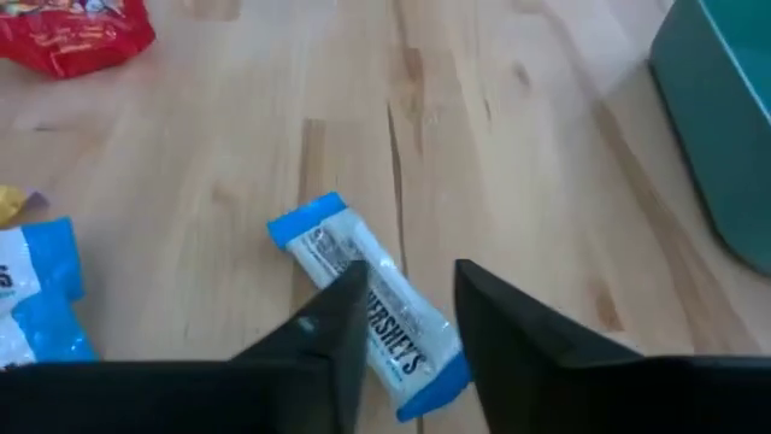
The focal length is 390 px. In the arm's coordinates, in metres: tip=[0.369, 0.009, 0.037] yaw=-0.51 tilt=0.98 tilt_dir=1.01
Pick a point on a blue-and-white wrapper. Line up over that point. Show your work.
Blue-and-white wrapper: pixel (395, 309)
Where the gripper would land: (413, 303)
Gap right in the image ≈ -0.005 m
Gap up in the image ≈ -0.003 m
Image right, in the arm's axes = (cos(yaw), sin(yaw)) = (cos(-0.51), sin(-0.51)) = (0.873, -0.488)
Image up, in the arm's axes = (-sin(yaw), cos(yaw)) = (0.488, 0.873)
Move = gap right · image right + gap up · image up = -0.005 · (0.873, -0.488) + (-0.003) · (0.488, 0.873) = (-0.006, 0.000) m
New position = tip + move = (0.369, 0.009) + (-0.006, 0.000) = (0.363, 0.009) m
Length of the move = √((-0.006)² + 0.000²) = 0.006 m
Lined up to begin with (within 0.02 m)? 0.006 < 0.02, so yes
